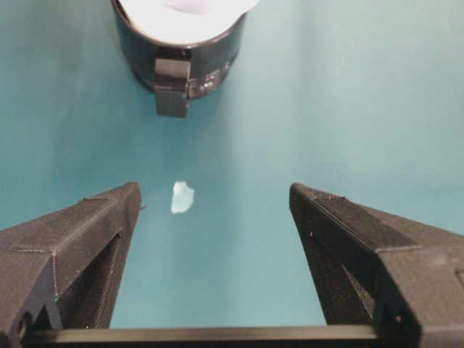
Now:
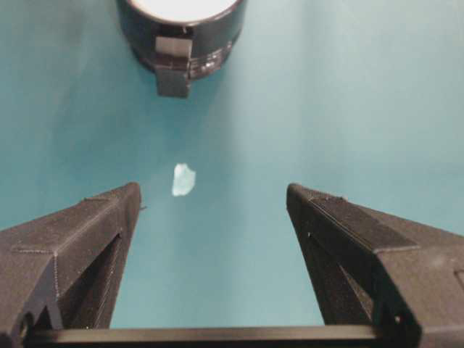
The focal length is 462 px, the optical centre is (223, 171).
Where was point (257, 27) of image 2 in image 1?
[253, 48]
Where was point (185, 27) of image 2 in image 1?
[184, 50]
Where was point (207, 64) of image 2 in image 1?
[205, 85]
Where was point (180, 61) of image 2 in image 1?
[179, 82]
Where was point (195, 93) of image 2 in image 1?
[194, 112]
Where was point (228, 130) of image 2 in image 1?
[225, 148]
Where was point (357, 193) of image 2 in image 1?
hidden
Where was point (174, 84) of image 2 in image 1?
[173, 104]
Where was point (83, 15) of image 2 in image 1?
[84, 36]
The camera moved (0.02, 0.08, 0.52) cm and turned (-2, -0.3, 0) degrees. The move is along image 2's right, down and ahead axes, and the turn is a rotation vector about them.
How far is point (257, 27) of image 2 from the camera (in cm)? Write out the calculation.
Match in image 1: (253, 48)
Lens distortion: small
With the camera's turn undone = (253, 48) rotated by (2, 0.3, 0) degrees = (256, 31)
Parallax in y = 31 - 27 = 4 px, too small to triangulate
Depth by eye ≈ 28.2 cm
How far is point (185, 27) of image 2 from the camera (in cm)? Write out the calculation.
Match in image 1: (184, 50)
Lens distortion: small
With the camera's turn undone = (184, 50) rotated by (2, 0.3, 0) degrees = (186, 33)
Parallax in y = 33 - 27 = 6 px, too small to triangulate
Depth by eye ≈ 20.5 cm
